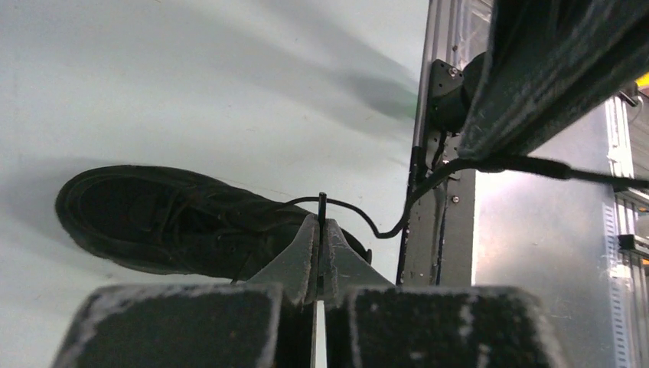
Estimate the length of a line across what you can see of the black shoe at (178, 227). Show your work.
Real size ~ 9.5 cm
Endpoints: (171, 273), (188, 171)
Size in the image = sqrt((188 - 171)**2 + (273 - 171)**2) = 103 px
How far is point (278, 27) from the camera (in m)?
0.448
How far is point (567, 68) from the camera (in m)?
0.074
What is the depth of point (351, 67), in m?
0.485
